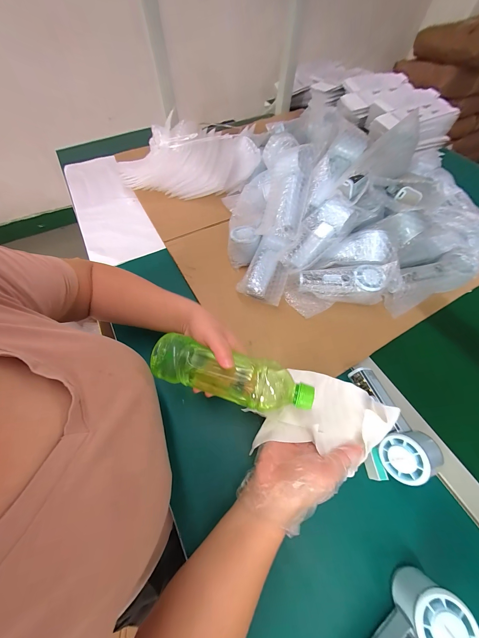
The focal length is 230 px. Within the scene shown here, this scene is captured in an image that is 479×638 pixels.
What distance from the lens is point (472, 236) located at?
48.2 cm

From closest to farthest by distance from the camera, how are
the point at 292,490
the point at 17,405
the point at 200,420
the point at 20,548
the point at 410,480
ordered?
the point at 20,548
the point at 17,405
the point at 292,490
the point at 410,480
the point at 200,420

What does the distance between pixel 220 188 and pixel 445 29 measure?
5.853 ft

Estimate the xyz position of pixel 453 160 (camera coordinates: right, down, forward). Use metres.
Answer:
(0.632, -0.471, 0.687)

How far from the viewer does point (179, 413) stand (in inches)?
15.43

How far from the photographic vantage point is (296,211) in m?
0.435

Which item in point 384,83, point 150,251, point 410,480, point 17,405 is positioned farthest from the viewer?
point 384,83

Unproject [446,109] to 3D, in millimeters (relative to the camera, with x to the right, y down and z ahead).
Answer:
(579, -586, 647)

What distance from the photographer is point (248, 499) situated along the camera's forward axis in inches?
10.29

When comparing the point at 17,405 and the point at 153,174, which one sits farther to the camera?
the point at 153,174

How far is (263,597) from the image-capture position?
12.86 inches

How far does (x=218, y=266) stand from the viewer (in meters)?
0.499

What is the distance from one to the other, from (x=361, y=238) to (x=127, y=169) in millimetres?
552

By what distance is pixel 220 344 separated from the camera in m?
0.297

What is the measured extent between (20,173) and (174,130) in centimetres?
115.2

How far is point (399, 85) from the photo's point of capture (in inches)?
27.36

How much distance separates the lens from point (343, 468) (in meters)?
0.254

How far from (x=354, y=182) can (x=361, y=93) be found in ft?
1.650

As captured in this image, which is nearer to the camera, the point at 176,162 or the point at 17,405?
the point at 17,405

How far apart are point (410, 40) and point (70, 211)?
2.533 meters

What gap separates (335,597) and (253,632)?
4.49 inches

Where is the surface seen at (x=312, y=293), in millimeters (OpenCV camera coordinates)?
(145, -51, 462)
